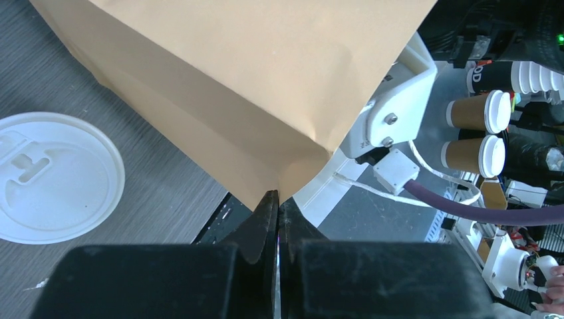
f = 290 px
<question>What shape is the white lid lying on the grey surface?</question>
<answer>It is round and flat, with a raised rim.</answer>
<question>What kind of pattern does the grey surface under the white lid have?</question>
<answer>a streaky, wood-like grain</answer>
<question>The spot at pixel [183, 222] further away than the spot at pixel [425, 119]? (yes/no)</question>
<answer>no</answer>
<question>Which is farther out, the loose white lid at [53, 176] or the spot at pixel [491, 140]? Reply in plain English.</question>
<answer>The spot at pixel [491, 140], I'd say.</answer>
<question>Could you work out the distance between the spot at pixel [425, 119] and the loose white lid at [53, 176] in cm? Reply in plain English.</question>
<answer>It's about 64.0 cm.</answer>
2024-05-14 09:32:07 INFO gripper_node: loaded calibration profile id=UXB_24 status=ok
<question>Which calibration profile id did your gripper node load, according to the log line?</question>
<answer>UXB_24</answer>
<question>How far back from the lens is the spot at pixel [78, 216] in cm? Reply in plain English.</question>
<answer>Estimated at 19.7 cm.</answer>
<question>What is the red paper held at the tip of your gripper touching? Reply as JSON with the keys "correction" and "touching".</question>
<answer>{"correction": "the paper is tan, not red", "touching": "the tips of the black gripper fingers"}</answer>
